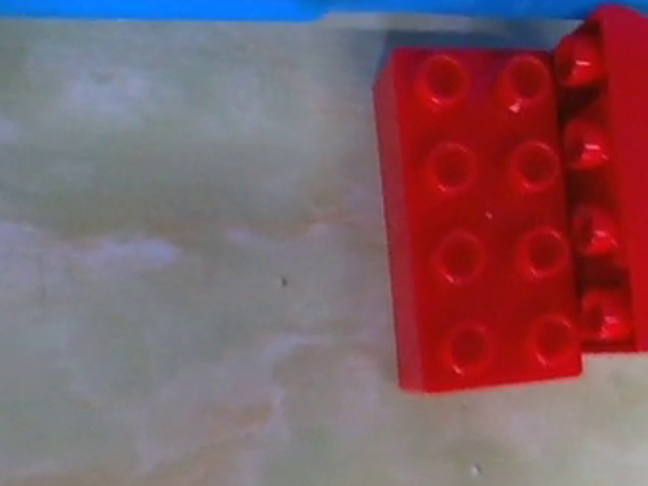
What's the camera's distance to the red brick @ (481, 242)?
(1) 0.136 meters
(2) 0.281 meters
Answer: (1)
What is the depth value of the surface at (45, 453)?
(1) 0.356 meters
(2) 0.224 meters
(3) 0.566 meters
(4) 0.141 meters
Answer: (4)
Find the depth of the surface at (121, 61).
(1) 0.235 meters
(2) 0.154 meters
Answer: (2)
